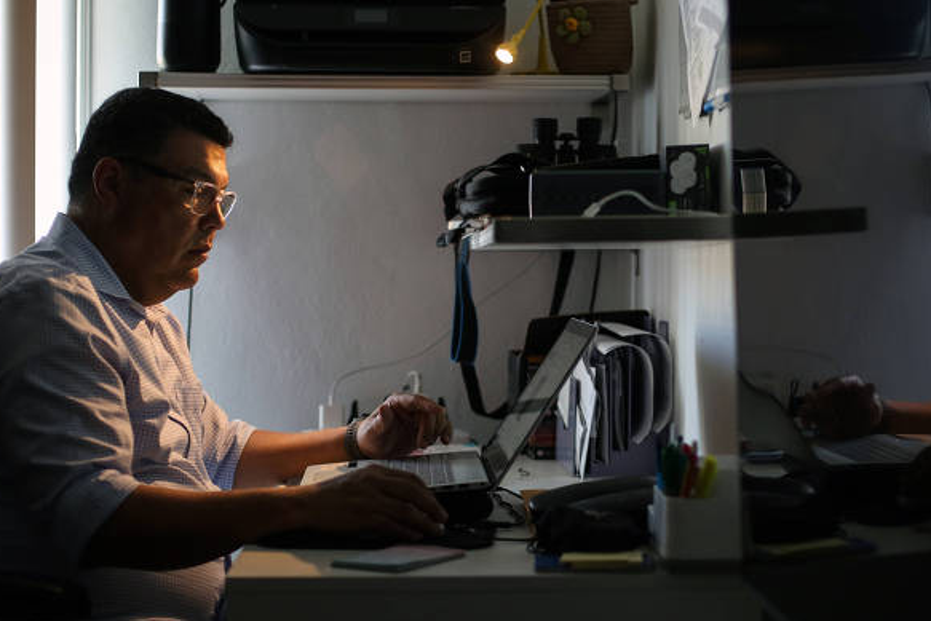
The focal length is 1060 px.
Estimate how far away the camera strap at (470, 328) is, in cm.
183.4
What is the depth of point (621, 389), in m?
1.816
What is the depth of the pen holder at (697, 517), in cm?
124.2
